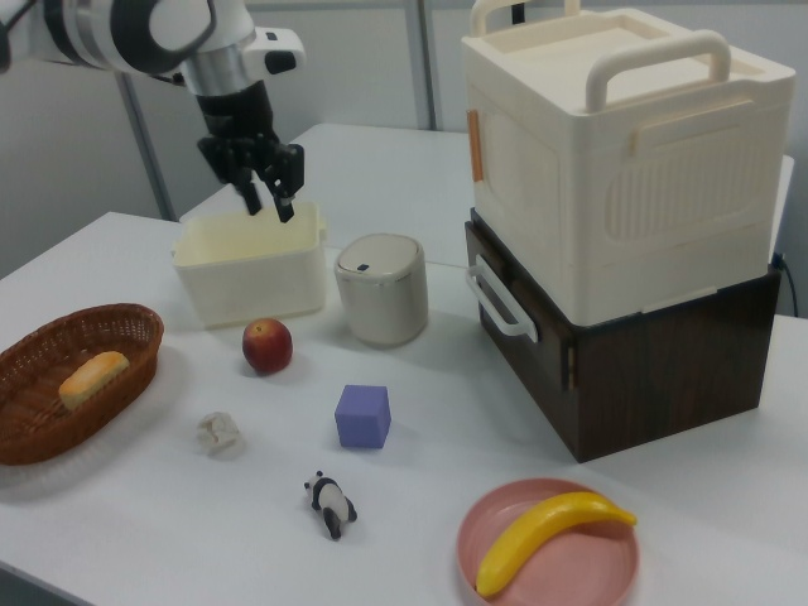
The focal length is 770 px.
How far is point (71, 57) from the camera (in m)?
0.722
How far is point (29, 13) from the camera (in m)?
0.702
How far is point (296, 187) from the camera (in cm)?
88.6
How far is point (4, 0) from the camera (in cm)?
68.6
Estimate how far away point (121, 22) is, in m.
0.660
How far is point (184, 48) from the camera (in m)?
0.701
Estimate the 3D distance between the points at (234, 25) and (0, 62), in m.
0.216
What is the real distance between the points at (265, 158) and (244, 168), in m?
0.046
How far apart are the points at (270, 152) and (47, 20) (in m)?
0.252
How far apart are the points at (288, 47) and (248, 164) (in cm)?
15.2
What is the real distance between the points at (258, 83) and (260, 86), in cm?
0.8
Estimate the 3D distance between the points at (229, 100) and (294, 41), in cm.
9.3
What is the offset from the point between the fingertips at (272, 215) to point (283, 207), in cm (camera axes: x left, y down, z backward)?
-1.9, -0.5, 3.1
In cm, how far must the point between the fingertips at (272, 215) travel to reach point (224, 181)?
7.0
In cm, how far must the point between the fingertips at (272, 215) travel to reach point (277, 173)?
7.2
